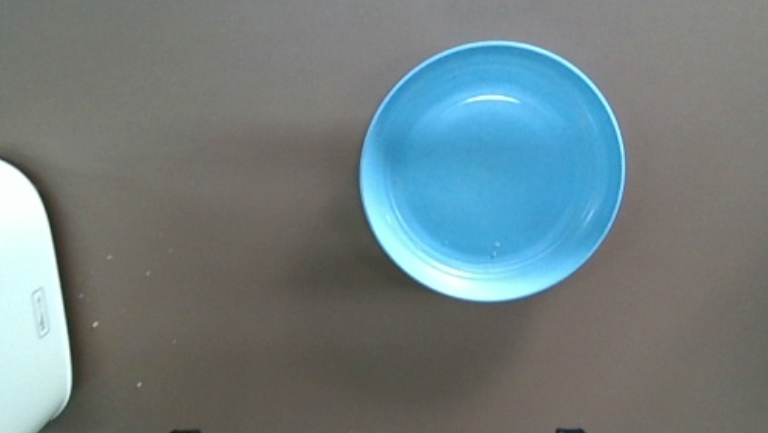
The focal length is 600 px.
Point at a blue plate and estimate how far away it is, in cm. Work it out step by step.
Location: (494, 159)
Opposite edges: (360, 171), (624, 171)
Apparent size = 624 - 360 = 264 px
Physical size: about 19.7 cm
Distance from the camera = focal length * physical size / apparent size = 600 * 19.7 / 264 = 44.8 cm
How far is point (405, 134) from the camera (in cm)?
45.1
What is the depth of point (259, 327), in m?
0.50
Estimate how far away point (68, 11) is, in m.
0.43
